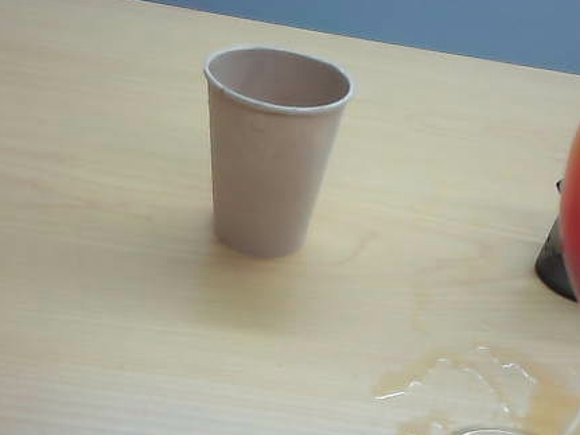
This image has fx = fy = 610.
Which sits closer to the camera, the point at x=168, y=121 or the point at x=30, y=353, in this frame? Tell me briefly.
It's the point at x=30, y=353.
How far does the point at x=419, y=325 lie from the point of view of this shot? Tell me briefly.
Roughly 0.308 m from the viewpoint.
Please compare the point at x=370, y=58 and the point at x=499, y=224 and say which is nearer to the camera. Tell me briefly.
The point at x=499, y=224, it seems.
